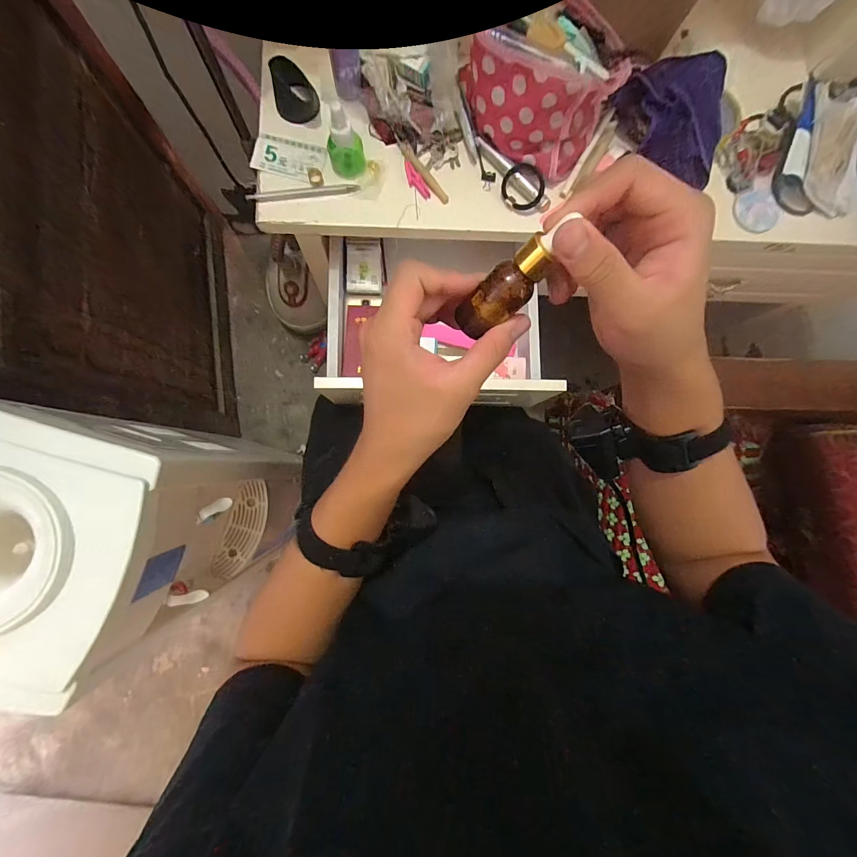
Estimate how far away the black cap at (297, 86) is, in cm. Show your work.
Edge pixels: (286, 57), (298, 125)
Physical size across the line of sight ≈ 8.7 cm
Size in the image = √((298 - 286)² + (125 - 57)²) = 69 px
Focal length ≈ 370 px
Distance from the camera = focal length · physical size / size in the image = 370 · 8.7 / 69 = 46.7 cm
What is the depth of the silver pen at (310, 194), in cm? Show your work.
Edge pixels: (246, 198), (360, 187)
Physical size across the line of sight ≈ 14.5 cm
Size in the image = √((360 - 246)² + (198 - 187)²) = 115 px
Distance from the camera = focal length · physical size / size in the image = 370 · 14.5 / 115 = 46.7 cm
